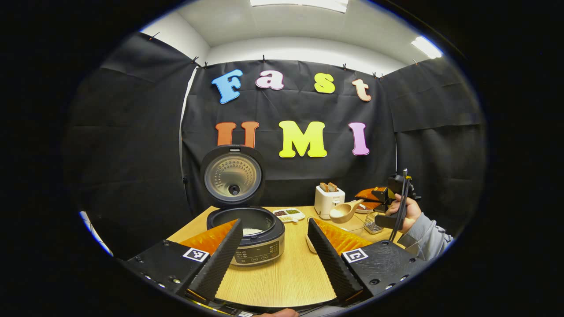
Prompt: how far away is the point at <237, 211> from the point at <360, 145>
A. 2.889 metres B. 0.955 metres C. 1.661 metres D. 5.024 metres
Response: B

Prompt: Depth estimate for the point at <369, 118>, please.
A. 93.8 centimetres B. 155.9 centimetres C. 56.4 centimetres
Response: A

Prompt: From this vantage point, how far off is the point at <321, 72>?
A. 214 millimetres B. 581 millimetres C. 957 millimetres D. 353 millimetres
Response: C

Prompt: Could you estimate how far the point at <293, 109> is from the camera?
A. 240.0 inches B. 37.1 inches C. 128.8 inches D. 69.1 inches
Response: B

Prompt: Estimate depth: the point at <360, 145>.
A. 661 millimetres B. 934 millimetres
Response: B

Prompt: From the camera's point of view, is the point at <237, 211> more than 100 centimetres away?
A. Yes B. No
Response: B

